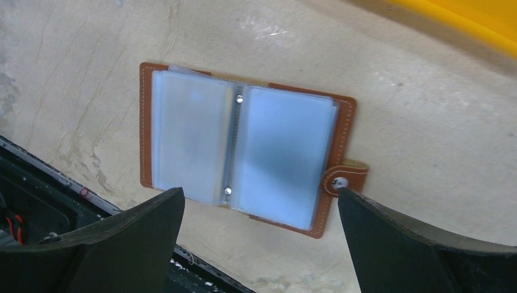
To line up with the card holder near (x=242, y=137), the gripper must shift left.
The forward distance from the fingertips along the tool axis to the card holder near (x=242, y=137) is 5 centimetres.
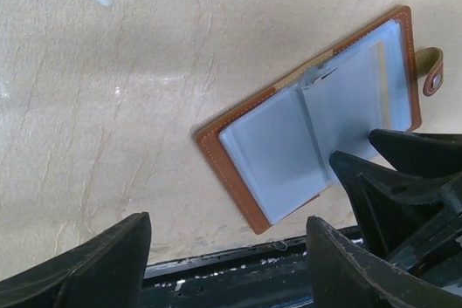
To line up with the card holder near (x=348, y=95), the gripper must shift right.
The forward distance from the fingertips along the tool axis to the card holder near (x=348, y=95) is 11 centimetres.
